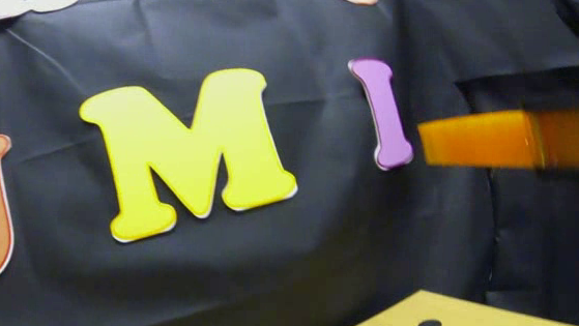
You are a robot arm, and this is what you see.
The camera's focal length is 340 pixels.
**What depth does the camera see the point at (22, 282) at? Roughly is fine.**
39cm

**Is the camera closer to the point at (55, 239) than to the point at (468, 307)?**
yes

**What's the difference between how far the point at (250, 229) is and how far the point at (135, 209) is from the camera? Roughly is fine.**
9cm

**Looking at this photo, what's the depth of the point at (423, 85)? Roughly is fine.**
99cm

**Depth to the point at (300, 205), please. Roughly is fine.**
67cm

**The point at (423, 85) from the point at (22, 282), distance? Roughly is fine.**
118cm

